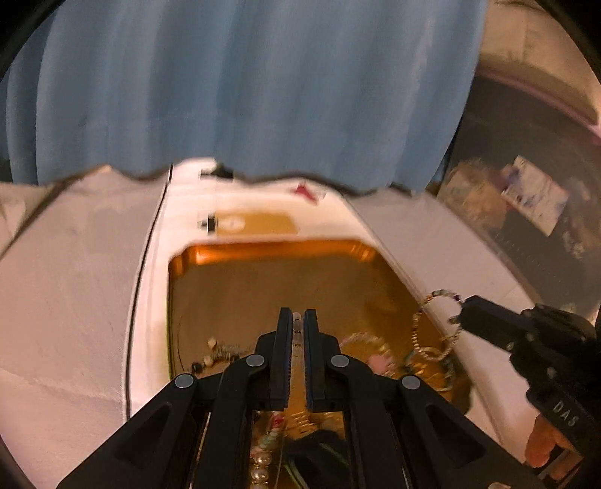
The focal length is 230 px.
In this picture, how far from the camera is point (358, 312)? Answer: The camera is 236 mm from point (358, 312).
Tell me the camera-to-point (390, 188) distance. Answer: The camera is 548 mm from point (390, 188).
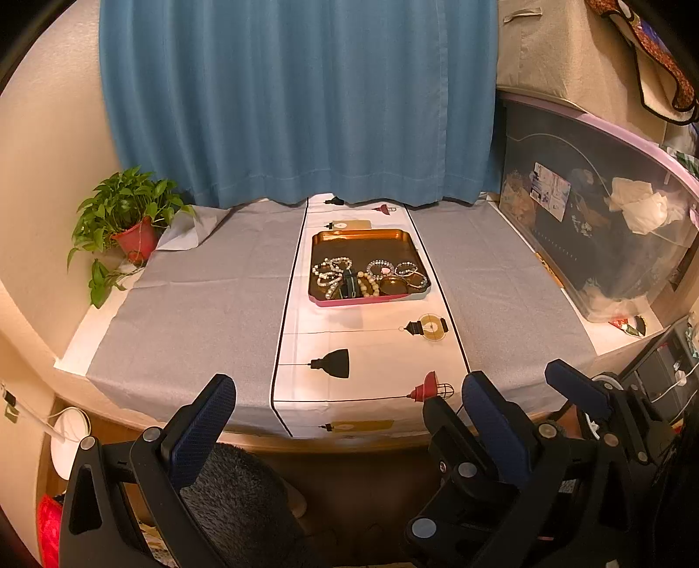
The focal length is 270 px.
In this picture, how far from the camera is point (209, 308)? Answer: The camera is 537 mm from point (209, 308).
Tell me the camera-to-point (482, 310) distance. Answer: The camera is 502 mm from point (482, 310).
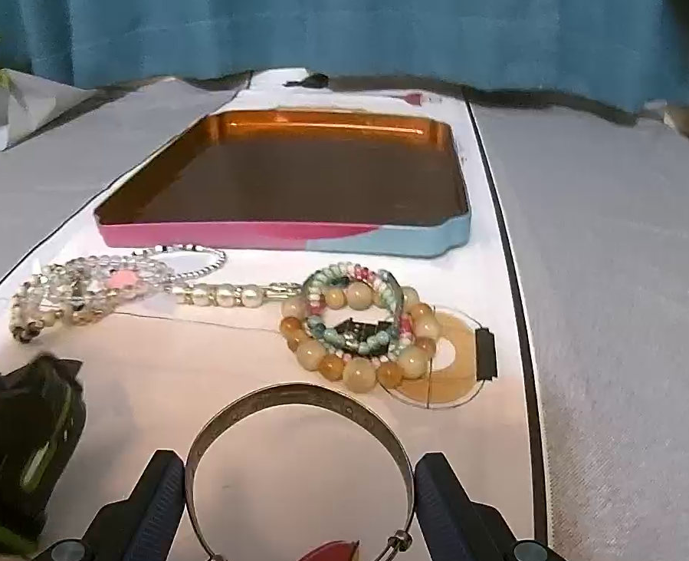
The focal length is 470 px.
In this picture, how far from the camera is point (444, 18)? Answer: The camera is 529 mm from point (444, 18).
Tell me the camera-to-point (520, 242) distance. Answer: The camera is 285 mm from point (520, 242).
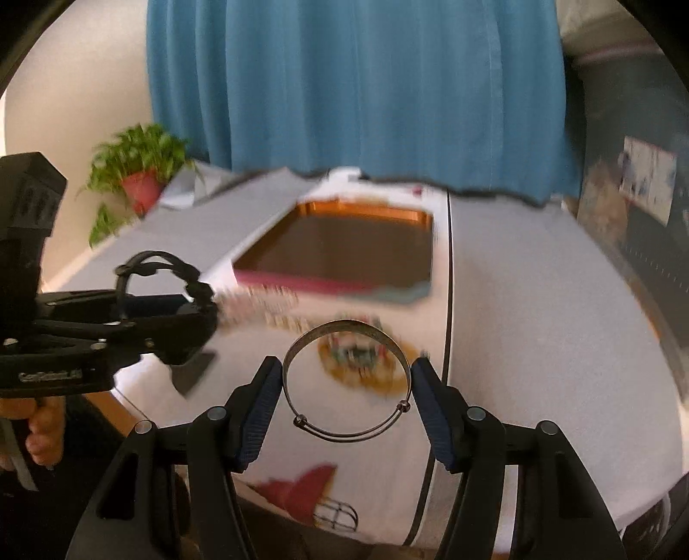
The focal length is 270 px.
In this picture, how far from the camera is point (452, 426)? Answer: The camera is 69 mm from point (452, 426).
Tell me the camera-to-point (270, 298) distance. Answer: The camera is 289 mm from point (270, 298).
